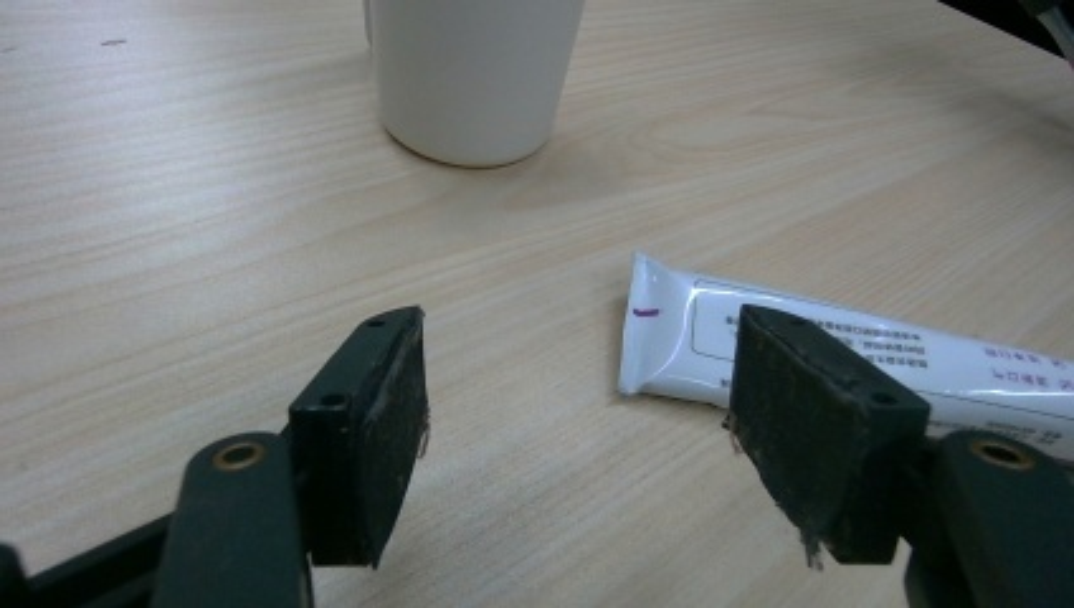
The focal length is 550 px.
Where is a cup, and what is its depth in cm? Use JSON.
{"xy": [472, 57], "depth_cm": 16.9}
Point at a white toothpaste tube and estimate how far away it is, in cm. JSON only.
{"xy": [996, 388], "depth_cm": 14.0}
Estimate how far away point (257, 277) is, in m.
0.154
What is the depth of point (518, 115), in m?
0.189
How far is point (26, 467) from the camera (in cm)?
11.2
